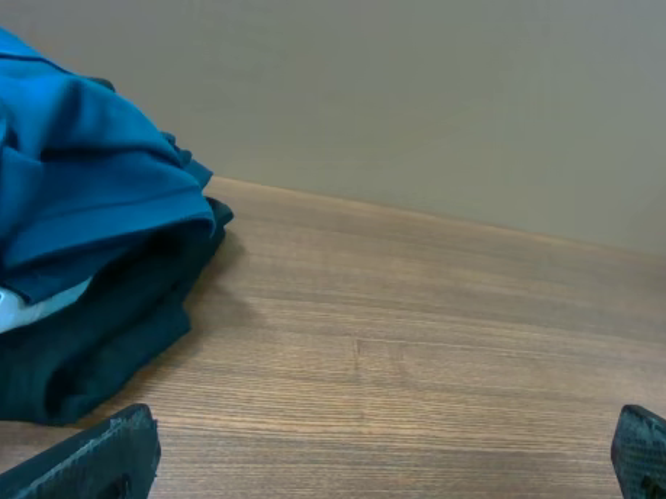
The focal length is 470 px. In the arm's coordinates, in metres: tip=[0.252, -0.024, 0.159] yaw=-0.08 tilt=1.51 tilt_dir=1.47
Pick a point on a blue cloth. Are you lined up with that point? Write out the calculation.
Blue cloth: at (58, 176)
Where the gripper would land if lowered straight down: below the picture
Error right in the picture ≈ -0.168 m
Error up in the picture ≈ 0.170 m
Picture right, in the arm's axes = (cos(yaw), sin(yaw)) = (cos(-0.08), sin(-0.08)) = (0.997, -0.080)
Picture up, in the arm's axes = (-sin(yaw), cos(yaw)) = (0.080, 0.997)
Move = error right × picture right + error up × picture up = -0.168 × (0.997, -0.080) + 0.170 × (0.080, 0.997) = (-0.154, 0.183) m
Goal = tip + move = (0.252, -0.024) + (-0.154, 0.183) = (0.098, 0.159) m
Distance to move = √((-0.154)² + 0.183²) = 0.239 m
Lined up (within 0.02 m)? 0.239 ≥ 0.02, so no
